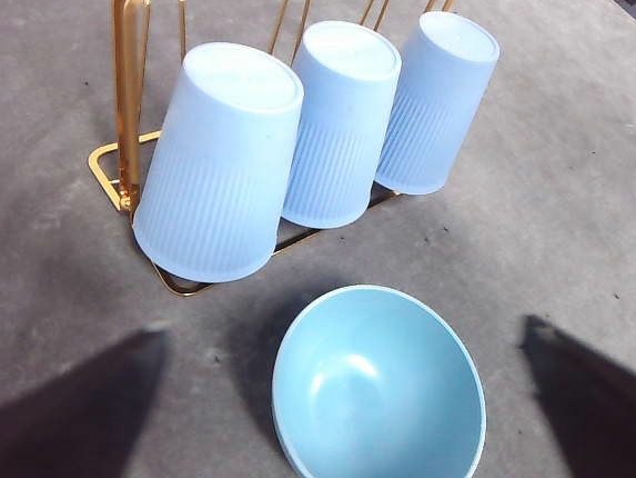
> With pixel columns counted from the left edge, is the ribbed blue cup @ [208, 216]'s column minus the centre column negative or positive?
negative
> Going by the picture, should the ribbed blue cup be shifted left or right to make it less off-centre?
right
